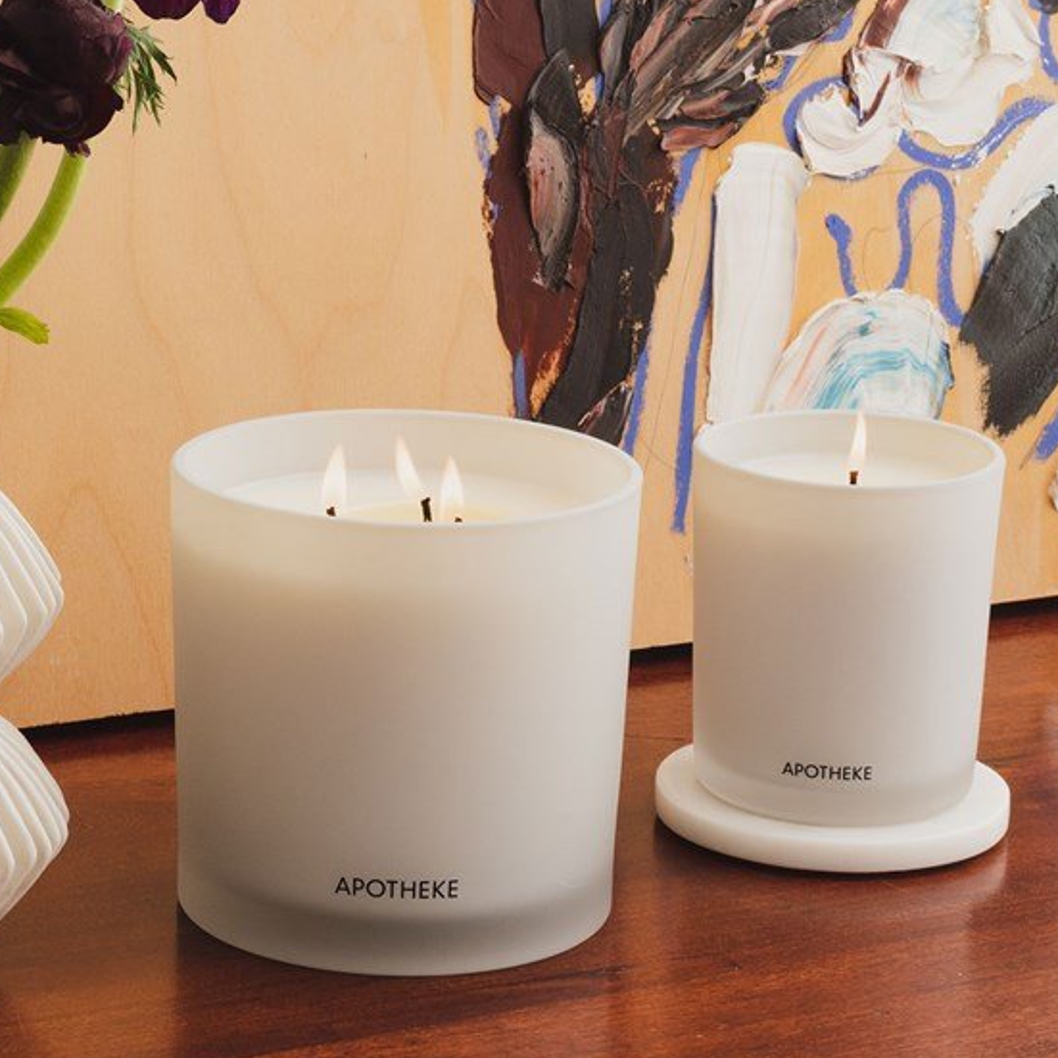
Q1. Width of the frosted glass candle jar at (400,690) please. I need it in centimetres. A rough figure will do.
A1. Roughly 11cm

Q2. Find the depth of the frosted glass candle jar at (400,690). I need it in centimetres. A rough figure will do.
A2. Roughly 87cm

